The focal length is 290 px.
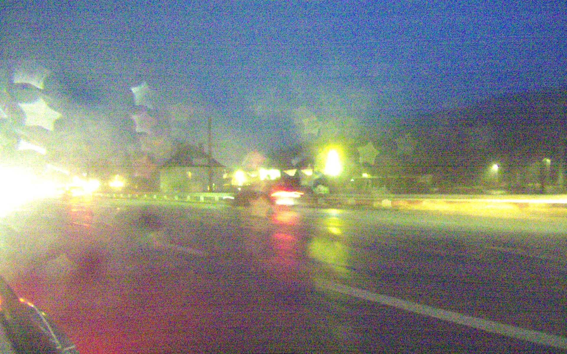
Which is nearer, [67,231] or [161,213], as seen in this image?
[67,231]

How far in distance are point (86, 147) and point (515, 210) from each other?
68322 millimetres

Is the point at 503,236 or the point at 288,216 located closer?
the point at 503,236

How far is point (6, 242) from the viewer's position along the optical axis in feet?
25.7

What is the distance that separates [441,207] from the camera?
1402cm

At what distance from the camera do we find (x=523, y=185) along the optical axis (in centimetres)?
1584

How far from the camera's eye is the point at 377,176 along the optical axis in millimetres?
64584

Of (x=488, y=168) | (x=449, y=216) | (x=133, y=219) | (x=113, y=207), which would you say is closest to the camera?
(x=449, y=216)

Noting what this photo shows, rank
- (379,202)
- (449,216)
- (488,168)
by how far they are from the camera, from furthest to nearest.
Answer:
1. (488,168)
2. (379,202)
3. (449,216)

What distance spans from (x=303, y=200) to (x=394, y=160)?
1789 inches

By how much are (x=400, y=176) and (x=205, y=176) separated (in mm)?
49001

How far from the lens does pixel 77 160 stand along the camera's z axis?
1812 inches

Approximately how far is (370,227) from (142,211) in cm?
1290

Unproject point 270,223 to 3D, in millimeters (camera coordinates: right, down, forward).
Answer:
(-314, 1667, 10650)

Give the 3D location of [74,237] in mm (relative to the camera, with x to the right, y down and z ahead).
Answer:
(-5776, 1704, 8331)

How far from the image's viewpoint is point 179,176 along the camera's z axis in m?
74.2

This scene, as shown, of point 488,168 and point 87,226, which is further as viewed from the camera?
point 488,168

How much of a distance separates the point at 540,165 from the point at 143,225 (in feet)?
123

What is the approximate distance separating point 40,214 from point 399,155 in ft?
171

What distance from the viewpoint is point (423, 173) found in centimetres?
5195

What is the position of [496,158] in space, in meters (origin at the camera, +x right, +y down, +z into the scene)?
(55.11, -4.23, 74.73)

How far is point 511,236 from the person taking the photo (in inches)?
292

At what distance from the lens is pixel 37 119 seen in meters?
2.52
